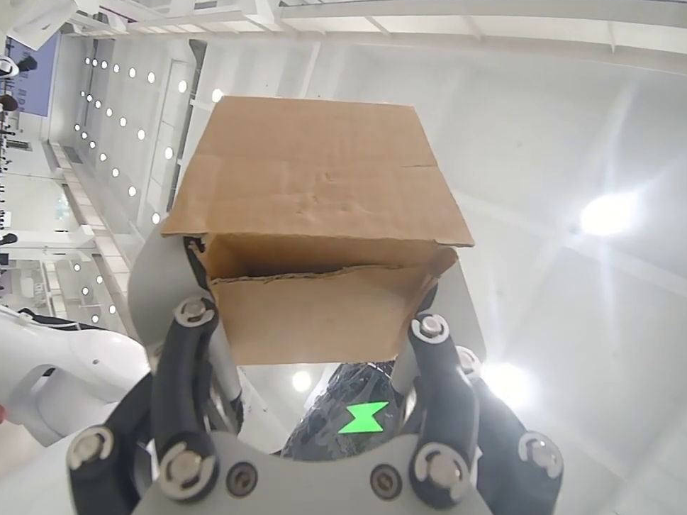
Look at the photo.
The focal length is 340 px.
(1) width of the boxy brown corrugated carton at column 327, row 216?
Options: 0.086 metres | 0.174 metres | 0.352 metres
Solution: 0.086 metres
